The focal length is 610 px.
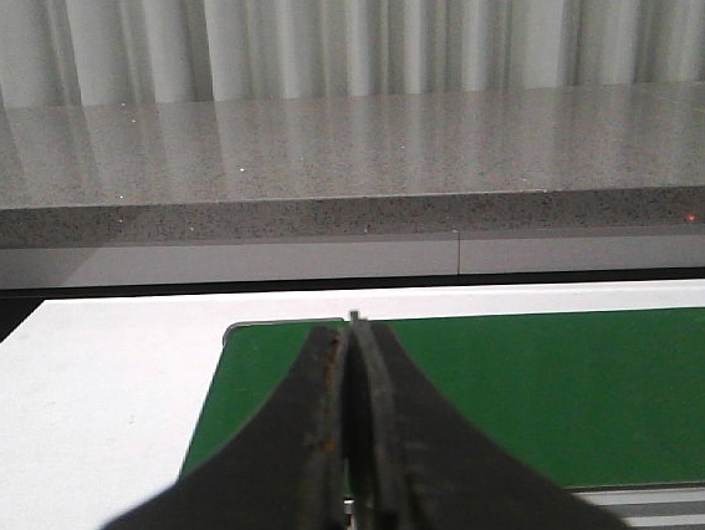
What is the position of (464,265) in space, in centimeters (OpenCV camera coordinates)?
(10.9, 0.0, 59.8)

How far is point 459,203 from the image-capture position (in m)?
0.560

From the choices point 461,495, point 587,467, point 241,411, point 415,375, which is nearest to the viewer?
point 461,495

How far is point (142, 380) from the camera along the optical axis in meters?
0.479

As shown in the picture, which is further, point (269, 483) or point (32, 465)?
point (32, 465)

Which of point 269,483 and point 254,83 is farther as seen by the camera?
point 254,83

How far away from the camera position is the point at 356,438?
111 mm

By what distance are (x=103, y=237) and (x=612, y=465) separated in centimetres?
49.2

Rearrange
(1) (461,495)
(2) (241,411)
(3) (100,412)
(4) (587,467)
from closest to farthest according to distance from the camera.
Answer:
(1) (461,495) → (4) (587,467) → (2) (241,411) → (3) (100,412)

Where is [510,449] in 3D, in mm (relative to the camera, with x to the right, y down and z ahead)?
(74, 86, 293)

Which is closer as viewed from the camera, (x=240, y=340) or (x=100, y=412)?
(x=240, y=340)

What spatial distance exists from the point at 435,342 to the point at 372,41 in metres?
0.771

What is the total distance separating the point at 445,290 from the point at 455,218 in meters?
0.071

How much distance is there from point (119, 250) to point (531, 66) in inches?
29.62

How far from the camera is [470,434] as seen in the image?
0.263 ft

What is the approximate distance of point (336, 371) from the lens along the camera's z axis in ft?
0.335

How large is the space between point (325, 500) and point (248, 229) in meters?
0.527

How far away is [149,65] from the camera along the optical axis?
1047 mm

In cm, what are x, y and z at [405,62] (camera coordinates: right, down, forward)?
(9.1, -34.5, 102.4)

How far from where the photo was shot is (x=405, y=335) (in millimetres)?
388

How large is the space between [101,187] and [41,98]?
0.587 metres

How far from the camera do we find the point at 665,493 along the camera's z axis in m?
0.269

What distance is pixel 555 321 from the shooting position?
39.4 cm
